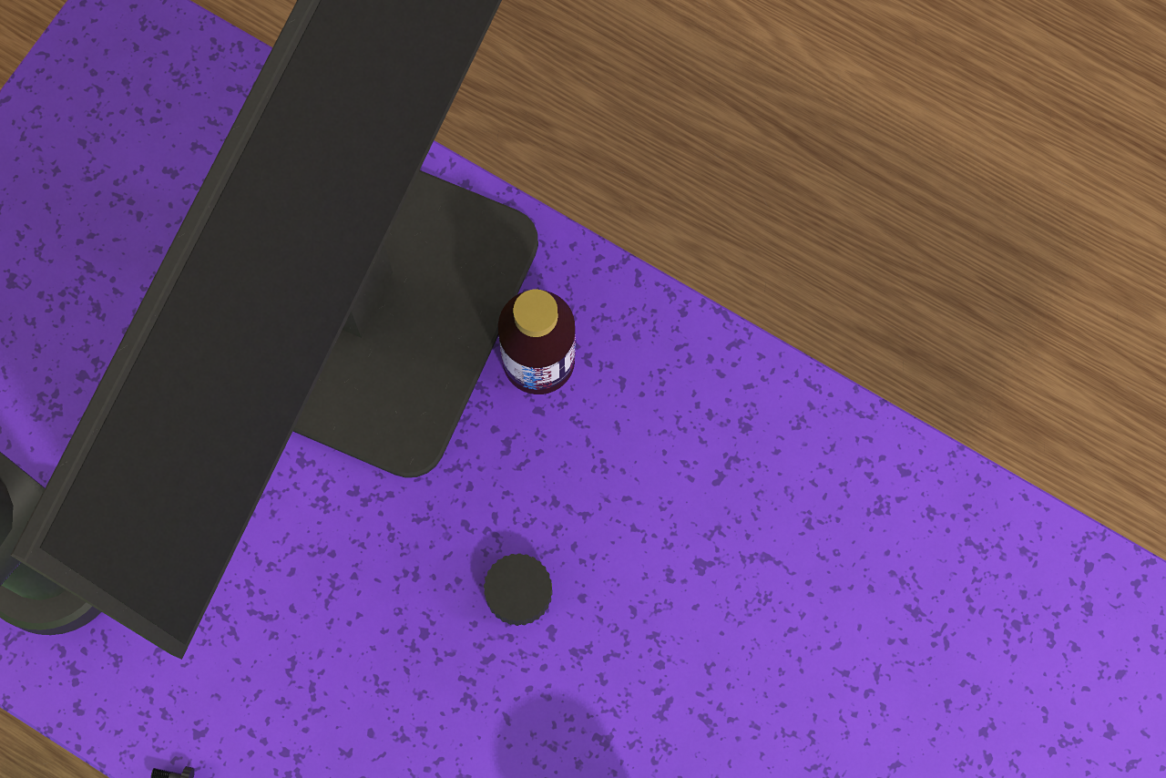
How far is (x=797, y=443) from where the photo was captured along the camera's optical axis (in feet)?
4.55

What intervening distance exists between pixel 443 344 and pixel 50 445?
0.966 feet

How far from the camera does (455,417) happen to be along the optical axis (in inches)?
54.34

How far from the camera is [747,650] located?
134.7 centimetres

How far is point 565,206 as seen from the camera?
2381 mm

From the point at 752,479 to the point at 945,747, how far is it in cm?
23.2

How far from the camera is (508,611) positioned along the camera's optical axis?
4.364ft

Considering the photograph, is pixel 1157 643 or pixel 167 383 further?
pixel 1157 643

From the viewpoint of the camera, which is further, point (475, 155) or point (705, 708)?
point (475, 155)

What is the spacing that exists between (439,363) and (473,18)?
0.838ft

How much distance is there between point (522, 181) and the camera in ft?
7.84

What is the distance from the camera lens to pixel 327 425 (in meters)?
1.38

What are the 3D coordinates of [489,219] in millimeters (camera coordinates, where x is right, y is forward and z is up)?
(-70, 1420, 127)

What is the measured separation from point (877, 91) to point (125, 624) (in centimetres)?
157.5

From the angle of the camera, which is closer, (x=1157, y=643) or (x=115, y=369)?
(x=115, y=369)

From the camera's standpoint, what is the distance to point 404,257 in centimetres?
141.2

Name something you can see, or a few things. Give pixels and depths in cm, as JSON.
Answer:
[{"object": "bottle", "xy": [536, 341], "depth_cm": 130.0}, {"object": "monitor", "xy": [284, 312], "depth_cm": 112.9}]

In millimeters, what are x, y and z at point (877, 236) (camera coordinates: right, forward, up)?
(368, 2373, 190)
